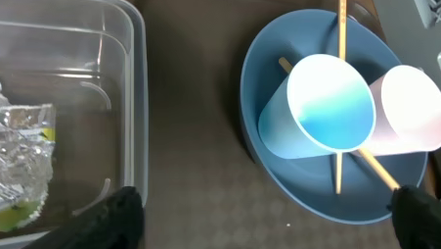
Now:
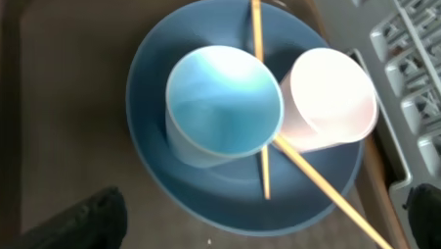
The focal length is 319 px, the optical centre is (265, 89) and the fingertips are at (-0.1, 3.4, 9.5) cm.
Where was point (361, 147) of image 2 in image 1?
[426, 158]
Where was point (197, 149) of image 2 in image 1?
[308, 141]
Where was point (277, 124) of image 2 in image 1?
[371, 128]
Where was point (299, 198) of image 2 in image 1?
[364, 197]
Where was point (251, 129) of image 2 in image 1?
[350, 130]
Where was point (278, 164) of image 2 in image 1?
[348, 165]
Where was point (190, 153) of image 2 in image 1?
[292, 144]
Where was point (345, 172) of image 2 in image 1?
[414, 176]
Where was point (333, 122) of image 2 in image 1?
[409, 132]
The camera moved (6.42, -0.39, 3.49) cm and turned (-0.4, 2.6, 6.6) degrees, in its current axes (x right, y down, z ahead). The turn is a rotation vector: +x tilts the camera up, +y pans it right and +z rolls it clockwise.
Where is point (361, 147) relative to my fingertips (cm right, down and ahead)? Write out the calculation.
Same point in image 1: (426, 158)
Lens distortion: small
Corrected for the turn = (426, 158) rotated by (0.4, -2.6, -6.6) degrees = (415, 137)
Parallax in x = 415 - 361 = 54 px
Pixels from centre = 415 - 265 = 150 px
Depth = (focal length * move right - pixels from centre * move ahead) / parallax = (319 * 6.42 - 150 * 3.49) / 54 = (2047.98 - 523.5) / 54 = 1524.48 / 54 = 28.2 cm
Right of the camera = (x - centre x) * depth / focal length = (361 - 265) * 28.2 / 319 = 8.5 cm
Down from the camera = (y - centre y) * depth / focal length = (147 - 89) * 28.2 / 319 = 5.1 cm
Offset = (right, down, depth) - fingertips = (8.5, 5.1, 28.2) - (-0.1, 3.4, 9.5) = (8.6, 1.7, 18.7) cm
Would the fingertips close on that exact spot? no
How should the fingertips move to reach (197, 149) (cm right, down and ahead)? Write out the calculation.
Same point in image 1: (308, 141)
Lens distortion: small
Corrected for the turn = (308, 141) rotated by (0.4, -2.6, -6.6) degrees = (299, 134)
Parallax in x = 299 - 197 = 102 px
Pixels from centre = 299 - 265 = 34 px
Depth = (focal length * move right - pixels from centre * move ahead) / parallax = (319 * 6.42 - 34 * 3.49) / 102 = (2047.98 - 118.66) / 102 = 1929.32 / 102 = 18.9 cm
Right of the camera = (x - centre x) * depth / focal length = (197 - 265) * 18.9 / 319 = -4.0 cm
Down from the camera = (y - centre y) * depth / focal length = (149 - 89) * 18.9 / 319 = 3.6 cm
Offset = (right, down, depth) - fingertips = (-4.0, 3.6, 18.9) - (-0.1, 3.4, 9.5) = (-3.9, 0.2, 9.4) cm
Would the fingertips close on that exact spot? no
